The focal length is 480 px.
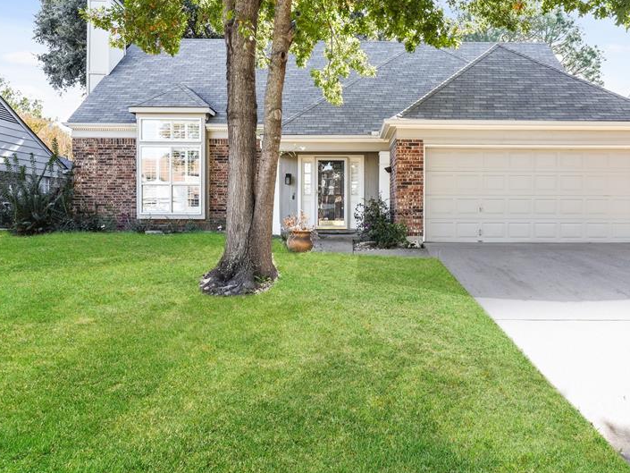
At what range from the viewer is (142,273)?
7.81m

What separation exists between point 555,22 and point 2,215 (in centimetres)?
3858

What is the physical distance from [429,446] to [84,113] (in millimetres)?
14723

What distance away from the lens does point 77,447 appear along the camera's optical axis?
9.75 feet

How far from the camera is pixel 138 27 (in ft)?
30.3

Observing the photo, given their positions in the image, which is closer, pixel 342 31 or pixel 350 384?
pixel 350 384

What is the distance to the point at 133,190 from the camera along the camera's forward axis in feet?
47.9

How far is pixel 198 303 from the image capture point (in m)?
6.07

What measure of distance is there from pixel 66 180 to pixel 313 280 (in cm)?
1032

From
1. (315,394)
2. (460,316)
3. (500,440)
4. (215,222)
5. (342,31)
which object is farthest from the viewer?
(215,222)

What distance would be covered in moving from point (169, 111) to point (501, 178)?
9065mm

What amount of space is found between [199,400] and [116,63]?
16389 millimetres

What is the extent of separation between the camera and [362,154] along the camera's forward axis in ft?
43.8

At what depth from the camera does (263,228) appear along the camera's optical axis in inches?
279

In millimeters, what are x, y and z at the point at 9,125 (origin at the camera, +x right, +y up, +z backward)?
(-10933, 4038, -18264)

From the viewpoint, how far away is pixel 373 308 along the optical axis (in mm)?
5667

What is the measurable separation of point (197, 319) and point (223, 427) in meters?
2.44

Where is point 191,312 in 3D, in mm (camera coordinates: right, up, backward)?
(-1388, -860, -5701)

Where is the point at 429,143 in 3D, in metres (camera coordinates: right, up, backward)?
(2.63, 2.13, -10.68)

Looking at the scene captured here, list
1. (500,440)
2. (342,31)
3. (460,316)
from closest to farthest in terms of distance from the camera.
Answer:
1. (500,440)
2. (460,316)
3. (342,31)

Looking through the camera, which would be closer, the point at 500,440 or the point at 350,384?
the point at 500,440

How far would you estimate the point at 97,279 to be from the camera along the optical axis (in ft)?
24.1

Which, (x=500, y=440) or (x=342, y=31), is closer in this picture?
(x=500, y=440)
